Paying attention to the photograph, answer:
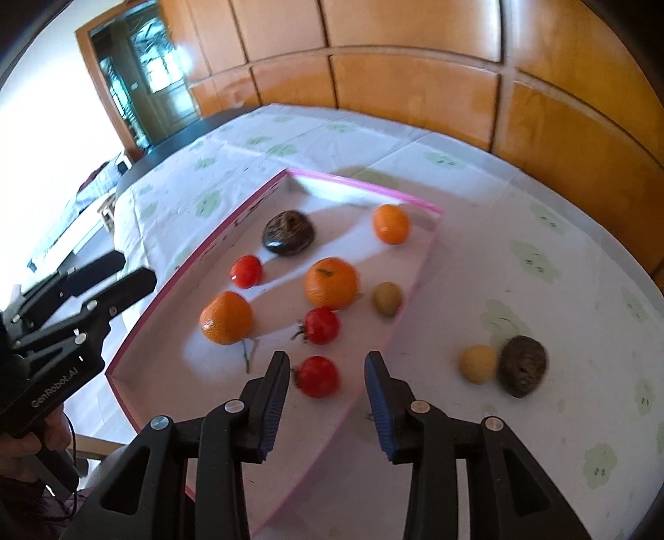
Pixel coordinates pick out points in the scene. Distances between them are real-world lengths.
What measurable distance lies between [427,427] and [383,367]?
0.04 m

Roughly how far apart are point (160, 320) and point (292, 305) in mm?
130

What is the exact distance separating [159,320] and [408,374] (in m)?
0.22

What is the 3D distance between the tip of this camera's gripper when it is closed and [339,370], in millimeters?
47

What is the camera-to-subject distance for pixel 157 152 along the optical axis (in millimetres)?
630

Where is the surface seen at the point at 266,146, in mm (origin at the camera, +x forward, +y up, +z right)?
(402, 261, -110)

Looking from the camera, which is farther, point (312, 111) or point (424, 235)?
point (312, 111)

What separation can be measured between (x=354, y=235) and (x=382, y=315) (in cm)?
8.7

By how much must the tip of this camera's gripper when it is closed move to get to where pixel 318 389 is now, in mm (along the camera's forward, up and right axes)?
(20, -25, -6)

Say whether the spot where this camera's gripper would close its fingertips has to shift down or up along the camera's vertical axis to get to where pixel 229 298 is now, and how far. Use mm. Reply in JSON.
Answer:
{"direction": "up", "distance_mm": 30}

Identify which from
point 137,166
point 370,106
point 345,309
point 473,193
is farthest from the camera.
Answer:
point 137,166

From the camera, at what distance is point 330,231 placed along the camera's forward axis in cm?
24.5

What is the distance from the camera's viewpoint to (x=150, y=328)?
19.6cm

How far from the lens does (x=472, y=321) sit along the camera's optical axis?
18.0 centimetres

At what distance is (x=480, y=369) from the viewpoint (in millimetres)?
142

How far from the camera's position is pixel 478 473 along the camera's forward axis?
0.168 feet

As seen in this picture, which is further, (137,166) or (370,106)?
(137,166)

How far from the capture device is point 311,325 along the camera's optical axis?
170mm

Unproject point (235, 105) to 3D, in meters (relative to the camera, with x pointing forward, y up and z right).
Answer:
(0.800, 0.759, -0.375)

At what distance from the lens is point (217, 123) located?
2.069 ft

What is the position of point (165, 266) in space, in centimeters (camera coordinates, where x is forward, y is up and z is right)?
(26.3, 2.8, -19.5)

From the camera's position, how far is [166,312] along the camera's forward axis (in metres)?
0.21

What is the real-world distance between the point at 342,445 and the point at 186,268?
20.0 centimetres

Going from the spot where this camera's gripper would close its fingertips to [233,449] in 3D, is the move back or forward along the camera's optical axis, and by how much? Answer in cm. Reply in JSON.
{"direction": "back", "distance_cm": 7.0}

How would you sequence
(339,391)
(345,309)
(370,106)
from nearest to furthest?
(339,391) → (345,309) → (370,106)

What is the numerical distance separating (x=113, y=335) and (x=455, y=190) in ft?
1.48

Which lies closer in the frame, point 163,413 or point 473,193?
point 163,413
